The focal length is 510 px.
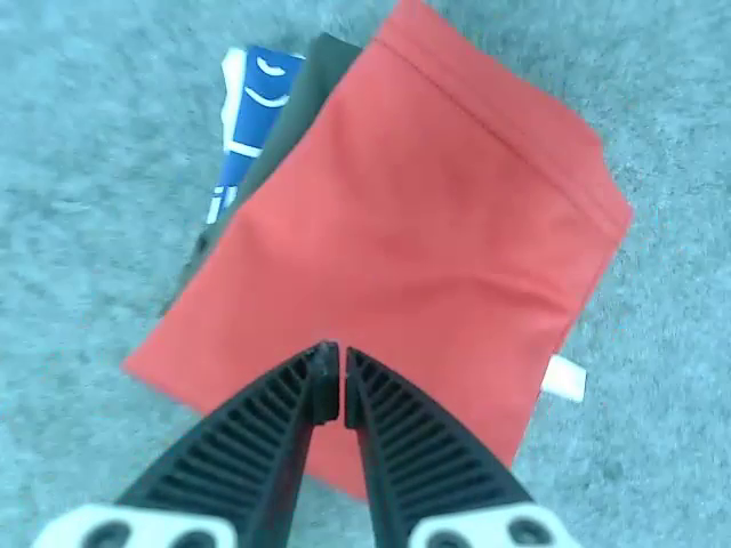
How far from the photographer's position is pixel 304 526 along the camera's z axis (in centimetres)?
28.8

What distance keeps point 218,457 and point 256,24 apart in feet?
0.793

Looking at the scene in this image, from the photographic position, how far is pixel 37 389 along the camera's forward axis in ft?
0.863

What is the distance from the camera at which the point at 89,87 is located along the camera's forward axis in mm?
257

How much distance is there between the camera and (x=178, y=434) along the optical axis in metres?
0.275

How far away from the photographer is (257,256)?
0.202m

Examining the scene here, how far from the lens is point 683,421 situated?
1.050ft

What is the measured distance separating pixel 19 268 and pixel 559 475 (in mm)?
317

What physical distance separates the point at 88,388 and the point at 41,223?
0.087 metres

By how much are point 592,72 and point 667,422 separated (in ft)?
0.707

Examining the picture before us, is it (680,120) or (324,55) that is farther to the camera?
(680,120)

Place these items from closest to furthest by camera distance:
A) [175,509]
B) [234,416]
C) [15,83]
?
[175,509]
[234,416]
[15,83]

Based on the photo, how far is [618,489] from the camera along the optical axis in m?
0.316

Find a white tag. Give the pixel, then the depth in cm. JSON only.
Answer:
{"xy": [563, 379], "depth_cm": 30.1}

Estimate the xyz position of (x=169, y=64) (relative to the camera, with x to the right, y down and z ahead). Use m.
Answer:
(-0.105, -0.106, 0.261)

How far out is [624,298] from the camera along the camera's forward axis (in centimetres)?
30.9

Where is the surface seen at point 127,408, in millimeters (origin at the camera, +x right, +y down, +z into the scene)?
(-130, 70, 270)

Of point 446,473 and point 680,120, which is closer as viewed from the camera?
point 446,473

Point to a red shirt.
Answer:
(387,240)
